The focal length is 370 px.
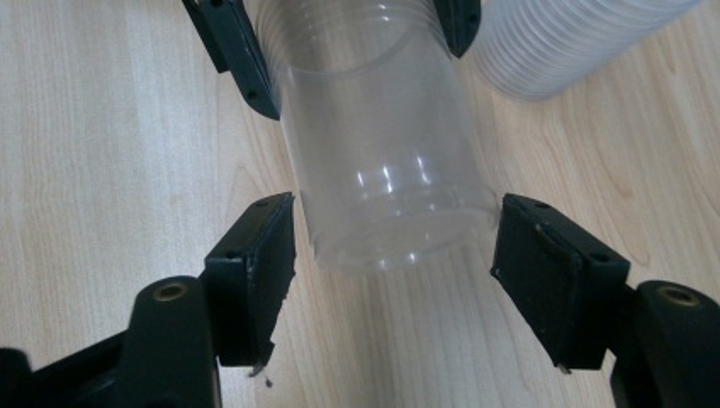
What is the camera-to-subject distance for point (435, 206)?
0.102 m

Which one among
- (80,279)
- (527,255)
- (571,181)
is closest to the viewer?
(527,255)

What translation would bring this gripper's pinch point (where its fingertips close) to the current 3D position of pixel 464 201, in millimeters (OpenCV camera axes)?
(21, -9, -7)

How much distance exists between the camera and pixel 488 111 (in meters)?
0.217

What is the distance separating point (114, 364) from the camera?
0.065 m

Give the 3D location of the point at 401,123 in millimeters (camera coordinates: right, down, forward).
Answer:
(12, -23, 104)

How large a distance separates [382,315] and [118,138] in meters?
0.162

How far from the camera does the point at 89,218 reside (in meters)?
0.178

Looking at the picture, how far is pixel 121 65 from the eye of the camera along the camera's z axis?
0.623 feet

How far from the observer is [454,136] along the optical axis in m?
0.108

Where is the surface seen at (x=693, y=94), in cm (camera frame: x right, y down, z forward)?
(22.0, -7.3, 24.1)

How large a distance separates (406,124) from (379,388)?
0.142 metres

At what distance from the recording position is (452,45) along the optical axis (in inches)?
5.07

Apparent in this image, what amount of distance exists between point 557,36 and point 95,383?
0.201 meters

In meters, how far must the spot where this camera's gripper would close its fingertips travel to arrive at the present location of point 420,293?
0.096

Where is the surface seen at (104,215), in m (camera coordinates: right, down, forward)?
(-0.125, 0.005, 0.180)

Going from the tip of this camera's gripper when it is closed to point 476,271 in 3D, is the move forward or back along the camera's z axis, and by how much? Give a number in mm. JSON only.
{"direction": "forward", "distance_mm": 91}

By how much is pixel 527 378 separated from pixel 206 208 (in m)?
0.193

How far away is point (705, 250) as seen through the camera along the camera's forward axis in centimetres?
22.5

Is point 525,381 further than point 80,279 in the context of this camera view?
Yes

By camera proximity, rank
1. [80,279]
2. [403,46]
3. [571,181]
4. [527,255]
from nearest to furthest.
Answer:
[527,255] < [403,46] < [80,279] < [571,181]

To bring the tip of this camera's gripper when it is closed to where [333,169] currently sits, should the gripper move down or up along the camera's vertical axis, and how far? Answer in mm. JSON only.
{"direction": "up", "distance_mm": 18}

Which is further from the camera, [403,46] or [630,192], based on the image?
[630,192]

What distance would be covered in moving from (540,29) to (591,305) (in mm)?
146

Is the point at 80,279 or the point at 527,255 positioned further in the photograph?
the point at 80,279

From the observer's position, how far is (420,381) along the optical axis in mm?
190

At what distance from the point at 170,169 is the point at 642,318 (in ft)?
0.637
